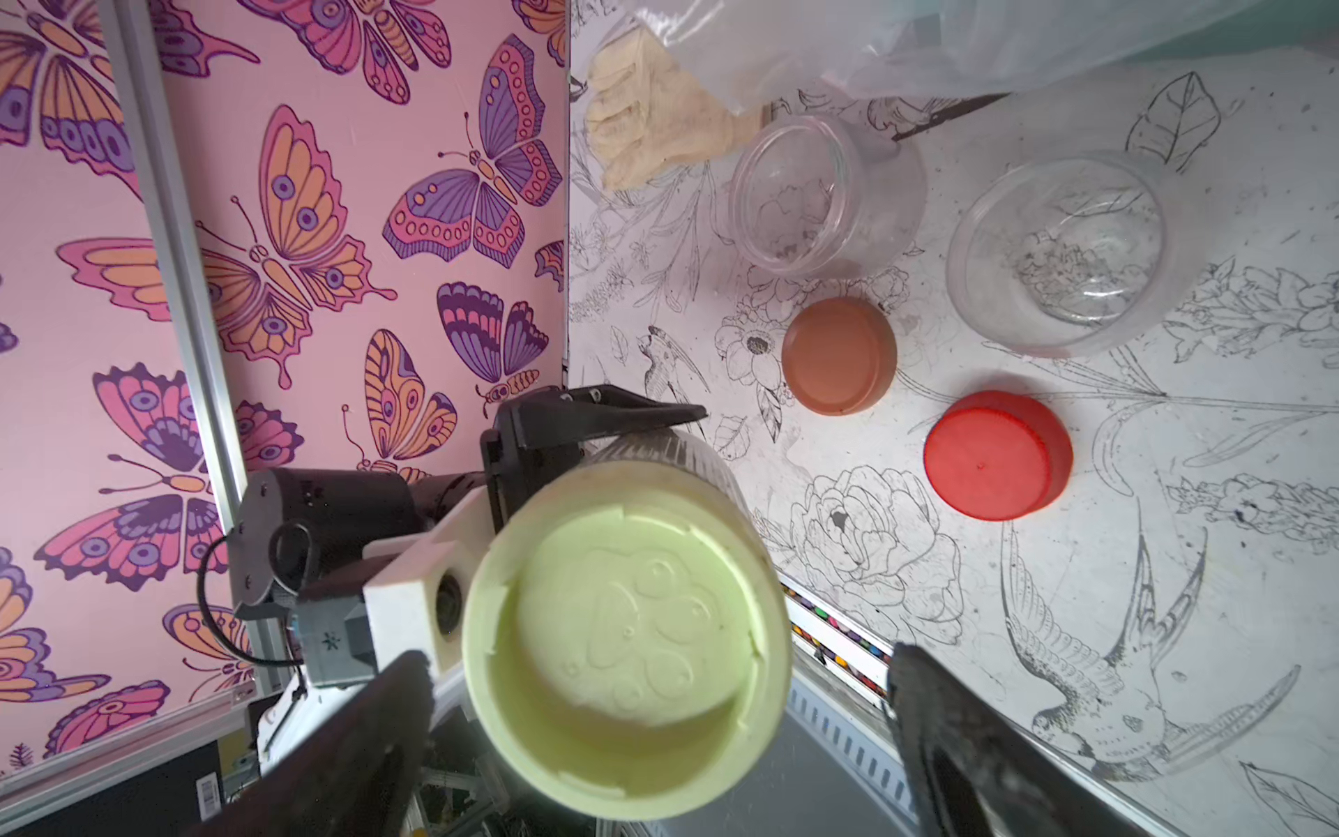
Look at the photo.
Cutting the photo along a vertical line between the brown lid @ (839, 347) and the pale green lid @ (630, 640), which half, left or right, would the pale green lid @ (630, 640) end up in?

left

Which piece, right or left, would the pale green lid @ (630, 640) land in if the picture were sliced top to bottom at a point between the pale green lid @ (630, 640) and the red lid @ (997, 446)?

left

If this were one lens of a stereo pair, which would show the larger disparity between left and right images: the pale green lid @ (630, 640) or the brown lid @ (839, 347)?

the pale green lid

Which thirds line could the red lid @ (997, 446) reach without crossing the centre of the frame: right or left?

right

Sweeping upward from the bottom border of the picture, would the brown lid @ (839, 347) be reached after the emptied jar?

no

